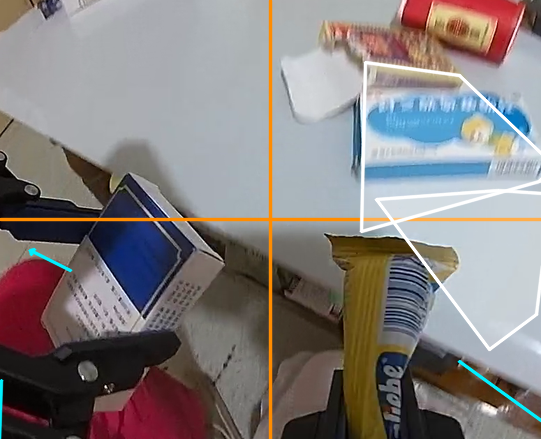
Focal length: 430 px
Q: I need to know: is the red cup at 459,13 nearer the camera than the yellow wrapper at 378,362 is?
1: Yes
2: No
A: 2
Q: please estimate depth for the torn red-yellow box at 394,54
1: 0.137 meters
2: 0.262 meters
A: 2
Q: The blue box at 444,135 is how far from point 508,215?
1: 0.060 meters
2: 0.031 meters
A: 1
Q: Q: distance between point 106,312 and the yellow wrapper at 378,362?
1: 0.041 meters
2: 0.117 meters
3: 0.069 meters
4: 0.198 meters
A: 2
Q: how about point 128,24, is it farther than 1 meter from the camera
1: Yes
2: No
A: 2
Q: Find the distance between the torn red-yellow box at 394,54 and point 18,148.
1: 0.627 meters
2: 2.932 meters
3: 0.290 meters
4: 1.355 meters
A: 4
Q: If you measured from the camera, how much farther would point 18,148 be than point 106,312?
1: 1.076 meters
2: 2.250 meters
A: 1
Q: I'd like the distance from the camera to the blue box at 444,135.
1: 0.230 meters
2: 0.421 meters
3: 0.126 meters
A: 1
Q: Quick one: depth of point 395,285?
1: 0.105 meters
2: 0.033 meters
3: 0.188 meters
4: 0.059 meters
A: 1
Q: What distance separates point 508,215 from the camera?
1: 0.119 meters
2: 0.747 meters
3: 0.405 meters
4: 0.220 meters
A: 4
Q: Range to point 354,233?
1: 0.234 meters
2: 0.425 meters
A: 1
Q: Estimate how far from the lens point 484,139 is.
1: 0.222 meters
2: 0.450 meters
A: 1
